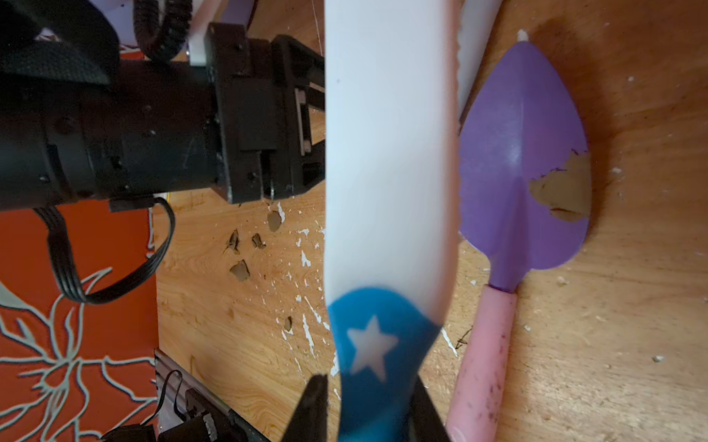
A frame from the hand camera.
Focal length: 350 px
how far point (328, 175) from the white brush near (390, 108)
~1.9cm
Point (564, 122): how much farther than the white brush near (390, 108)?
~8.1cm
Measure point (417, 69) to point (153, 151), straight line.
~12.4cm
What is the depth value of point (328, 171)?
~7.7cm
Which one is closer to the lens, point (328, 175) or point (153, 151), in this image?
point (328, 175)
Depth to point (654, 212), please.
~13.9cm
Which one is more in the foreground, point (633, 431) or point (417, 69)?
point (417, 69)
